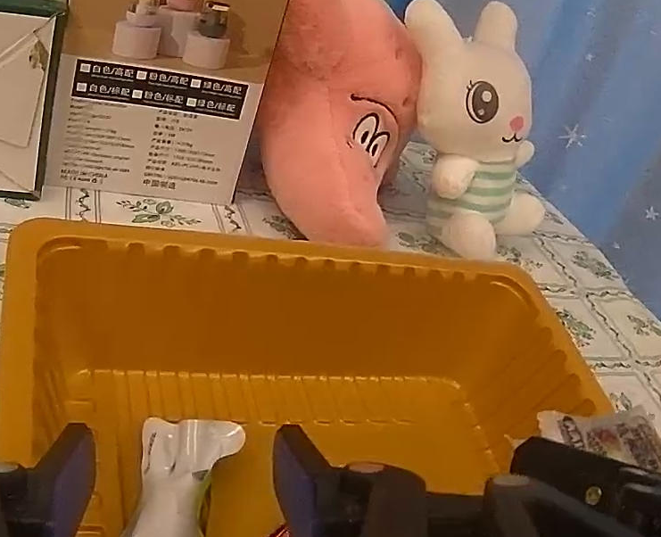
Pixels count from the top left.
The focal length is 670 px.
Would you say pixel (x=640, y=515) is behind pixel (x=56, y=40), depth-wise, from the camera's view? (Y/N)
N.
please estimate depth for pixel (x=490, y=468)
336 mm.
Would you say pixel (x=74, y=358) sits under 100 mm away from the camera? (Y/N)
N.
